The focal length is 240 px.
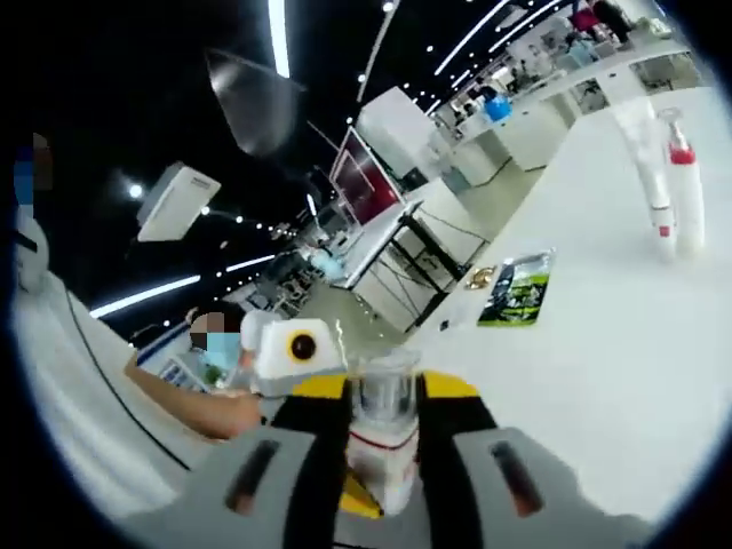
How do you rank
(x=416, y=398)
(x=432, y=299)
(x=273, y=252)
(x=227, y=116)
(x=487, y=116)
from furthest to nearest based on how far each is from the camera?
(x=273, y=252) > (x=487, y=116) > (x=432, y=299) > (x=227, y=116) > (x=416, y=398)

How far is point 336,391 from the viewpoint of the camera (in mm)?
85

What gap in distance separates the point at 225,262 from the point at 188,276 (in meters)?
1.083

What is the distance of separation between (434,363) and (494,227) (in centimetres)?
224.4

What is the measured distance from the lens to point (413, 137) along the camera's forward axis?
4178mm

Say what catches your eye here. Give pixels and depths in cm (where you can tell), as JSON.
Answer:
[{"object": "green packet", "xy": [515, 292], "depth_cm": 34.7}, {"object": "white bottle", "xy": [383, 463]}, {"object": "small gold wrapper", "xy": [485, 276], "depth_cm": 45.1}]

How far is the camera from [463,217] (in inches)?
80.80

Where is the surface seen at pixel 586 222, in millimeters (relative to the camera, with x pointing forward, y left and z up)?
(300, -357, 80)

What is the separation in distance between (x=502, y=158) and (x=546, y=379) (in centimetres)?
415.0

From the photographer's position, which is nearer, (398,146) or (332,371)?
(332,371)

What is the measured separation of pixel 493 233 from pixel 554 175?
1.780 metres

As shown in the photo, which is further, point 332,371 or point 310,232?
point 310,232

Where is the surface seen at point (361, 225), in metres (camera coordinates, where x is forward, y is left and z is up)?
(0.857, 0.071, 0.153)

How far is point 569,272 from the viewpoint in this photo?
0.905ft

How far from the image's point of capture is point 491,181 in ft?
11.047

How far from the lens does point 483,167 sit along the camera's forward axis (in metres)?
3.331

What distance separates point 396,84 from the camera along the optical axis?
4.097 m

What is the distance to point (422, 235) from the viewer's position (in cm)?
79.5
